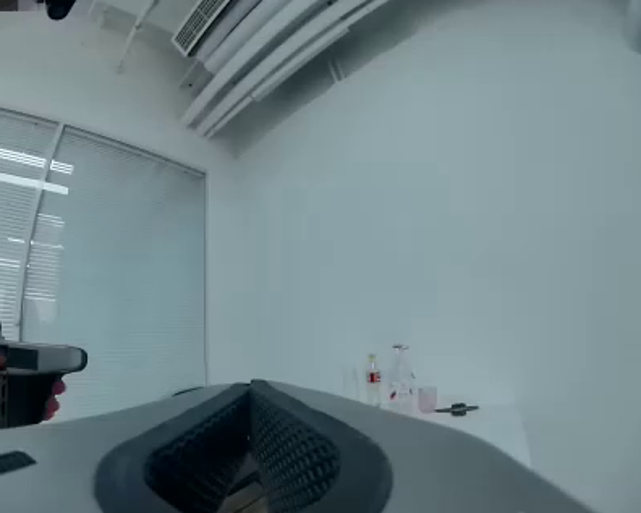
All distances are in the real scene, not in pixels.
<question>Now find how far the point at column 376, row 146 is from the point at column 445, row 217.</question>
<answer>54 cm</answer>
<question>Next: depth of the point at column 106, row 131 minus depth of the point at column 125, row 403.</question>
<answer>19 cm</answer>
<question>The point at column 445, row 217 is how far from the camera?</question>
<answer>108 cm</answer>
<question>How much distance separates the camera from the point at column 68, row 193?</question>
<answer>90 cm</answer>
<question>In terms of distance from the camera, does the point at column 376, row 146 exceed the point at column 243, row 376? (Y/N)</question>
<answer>N</answer>
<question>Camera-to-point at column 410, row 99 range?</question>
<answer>124 cm</answer>
